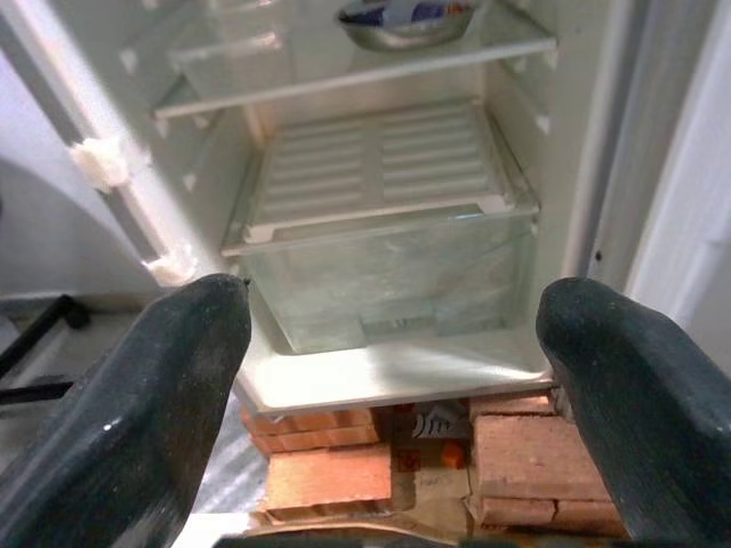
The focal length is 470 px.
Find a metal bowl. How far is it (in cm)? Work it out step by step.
Pixel: (427, 33)
Endpoints: (346, 32), (466, 28)
Apparent span = √((466 − 346)² + (32 − 28)²) = 120 px
Physical span ≈ 11.5 cm
Distance from the camera = focal length × physical span / apparent span = 470 × 11.5 / 120 = 45.0 cm
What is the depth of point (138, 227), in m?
0.432
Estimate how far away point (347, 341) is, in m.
0.713
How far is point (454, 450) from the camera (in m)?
0.819
